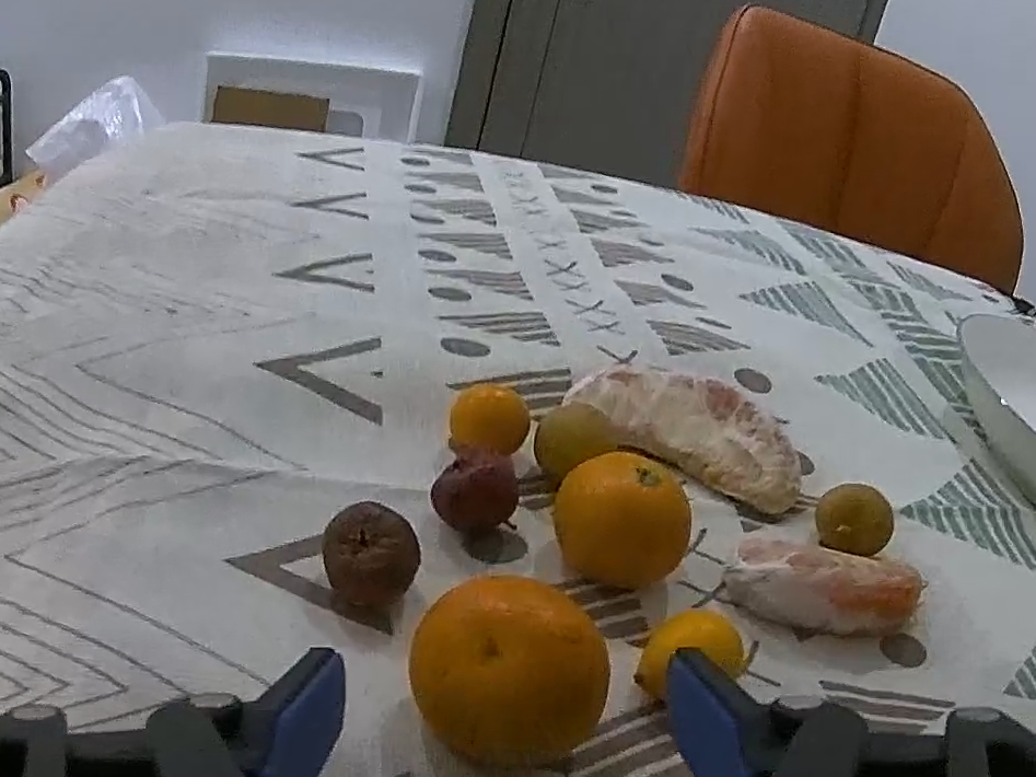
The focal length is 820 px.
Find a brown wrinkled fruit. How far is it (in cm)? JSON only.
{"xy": [372, 552], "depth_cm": 19.7}
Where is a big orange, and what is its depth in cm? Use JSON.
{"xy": [508, 663], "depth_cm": 16.2}
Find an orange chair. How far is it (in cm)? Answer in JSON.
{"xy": [848, 145], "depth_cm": 81.0}
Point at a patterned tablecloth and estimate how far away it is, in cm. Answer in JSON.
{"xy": [103, 440], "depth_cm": 22.6}
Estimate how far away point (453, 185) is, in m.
0.462
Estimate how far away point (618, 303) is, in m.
0.365
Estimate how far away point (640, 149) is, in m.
1.693
